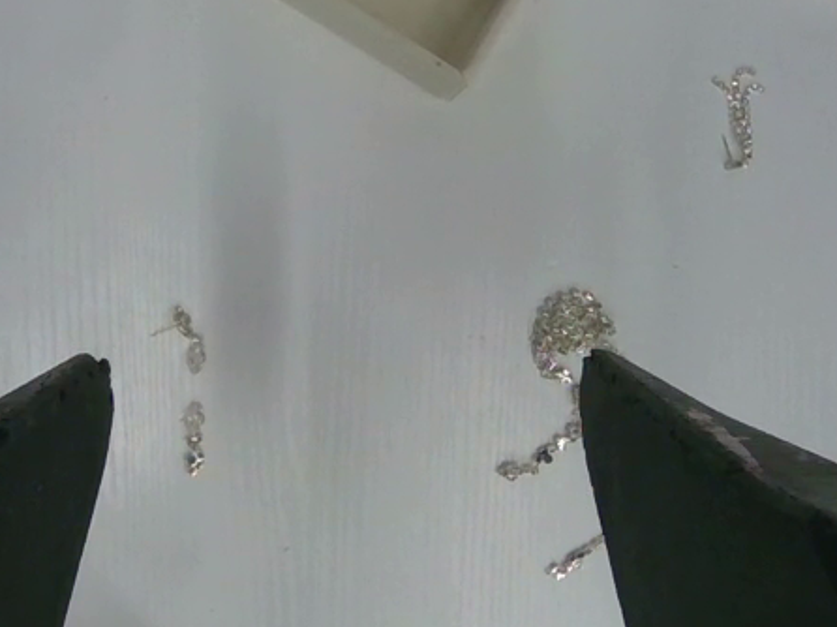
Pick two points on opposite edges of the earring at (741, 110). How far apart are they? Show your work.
Physical size ≈ 3.8 cm
Edges: (735, 71), (749, 163)
Size in the image = √((749 − 735)² + (163 − 71)²) = 93 px
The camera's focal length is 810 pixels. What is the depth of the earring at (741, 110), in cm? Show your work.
Depth = focal length × physical size ÷ size in the image = 810 × 3.8 ÷ 93 = 33.1 cm
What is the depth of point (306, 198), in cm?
30.7
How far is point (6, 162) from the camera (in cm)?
29.5
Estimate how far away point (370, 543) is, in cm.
31.3
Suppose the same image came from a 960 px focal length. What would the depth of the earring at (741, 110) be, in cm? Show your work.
Depth = focal length × physical size ÷ size in the image = 960 × 3.8 ÷ 93 = 39.2 cm
